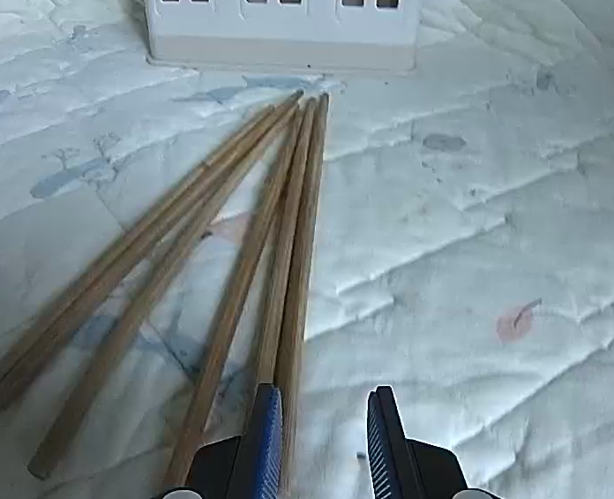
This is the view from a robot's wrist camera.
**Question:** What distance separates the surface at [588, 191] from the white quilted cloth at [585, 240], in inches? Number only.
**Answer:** 1.7

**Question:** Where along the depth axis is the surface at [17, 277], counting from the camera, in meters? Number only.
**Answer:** 0.209

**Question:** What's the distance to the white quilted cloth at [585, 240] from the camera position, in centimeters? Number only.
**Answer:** 22.7

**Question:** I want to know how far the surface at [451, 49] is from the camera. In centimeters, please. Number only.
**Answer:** 38.5

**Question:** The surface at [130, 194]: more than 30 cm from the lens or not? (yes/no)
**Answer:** No

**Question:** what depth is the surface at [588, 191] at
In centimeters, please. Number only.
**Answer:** 25.5

